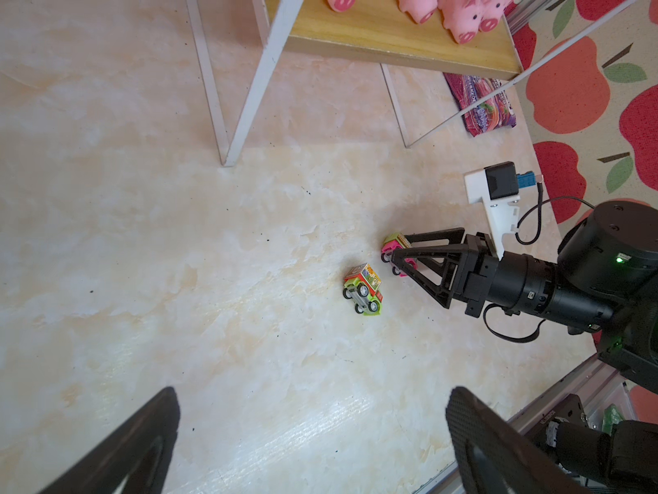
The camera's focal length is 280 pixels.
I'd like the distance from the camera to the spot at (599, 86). 59.1 centimeters
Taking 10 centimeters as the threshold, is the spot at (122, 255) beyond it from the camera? yep
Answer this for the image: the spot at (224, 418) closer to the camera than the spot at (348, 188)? yep
